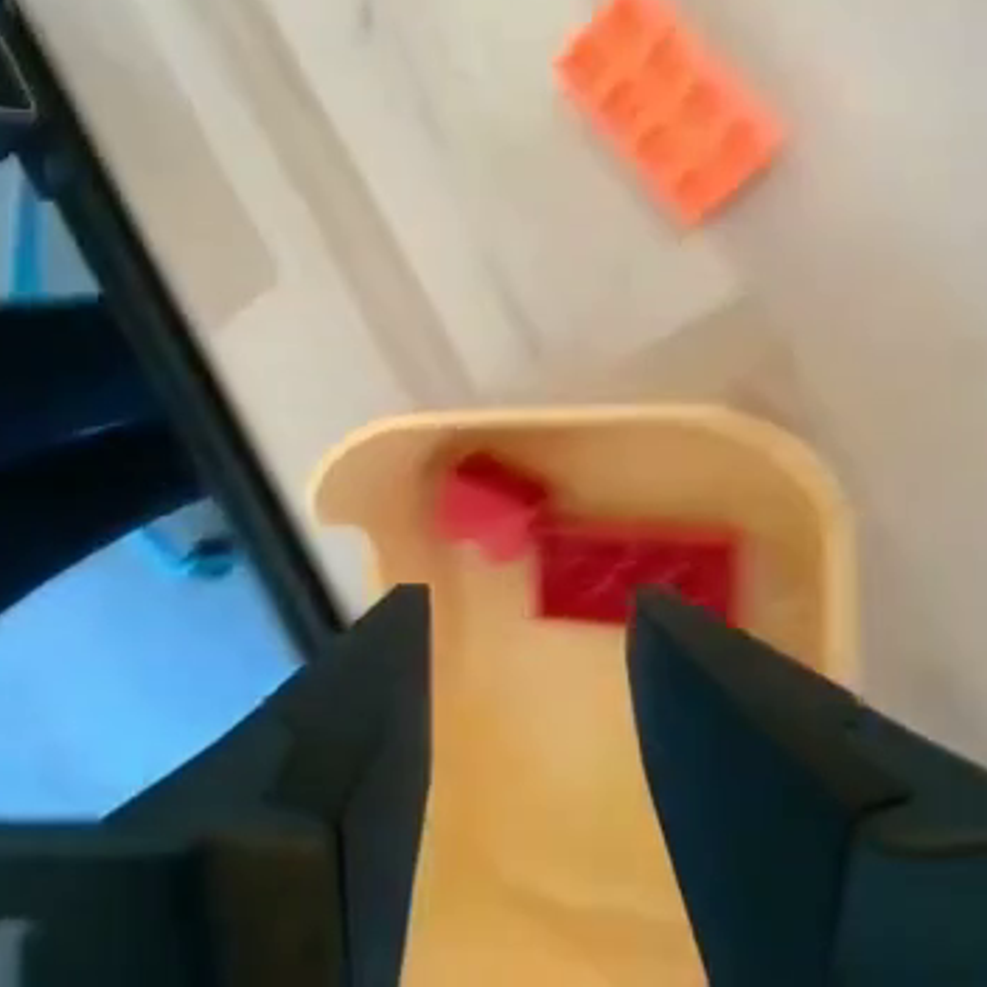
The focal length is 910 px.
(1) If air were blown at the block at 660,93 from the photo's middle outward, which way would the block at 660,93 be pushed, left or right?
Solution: right
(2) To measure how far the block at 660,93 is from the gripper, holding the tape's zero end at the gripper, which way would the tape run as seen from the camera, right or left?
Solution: right
